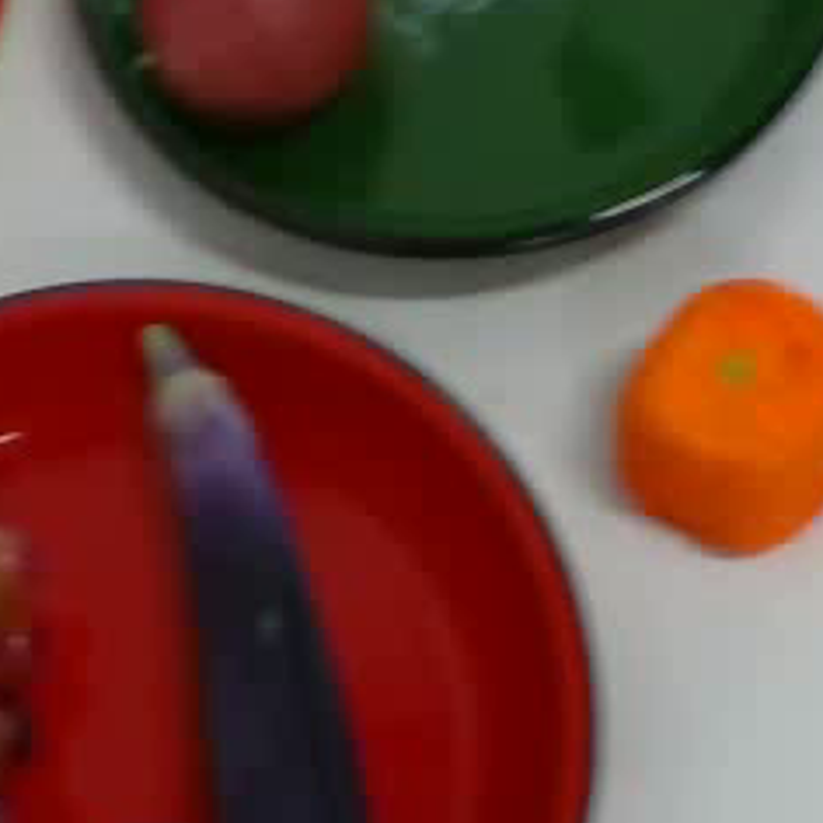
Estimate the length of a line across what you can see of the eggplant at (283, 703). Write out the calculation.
Real span: about 3.4 cm
Endpoints: (202, 717), (340, 695)
Span in the image = sqrt((340 - 202)^2 + (717 - 695)^2) = 140 px
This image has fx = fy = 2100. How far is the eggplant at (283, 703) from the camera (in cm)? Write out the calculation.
Depth = focal length * real span / span in the image = 2100 * 3.4 / 140 = 51.0 cm
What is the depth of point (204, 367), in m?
0.56
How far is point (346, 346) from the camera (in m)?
0.54
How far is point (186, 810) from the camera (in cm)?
53.8
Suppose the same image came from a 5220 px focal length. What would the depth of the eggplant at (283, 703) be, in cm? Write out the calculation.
Depth = focal length * real span / span in the image = 5220 * 3.4 / 140 = 126.8 cm
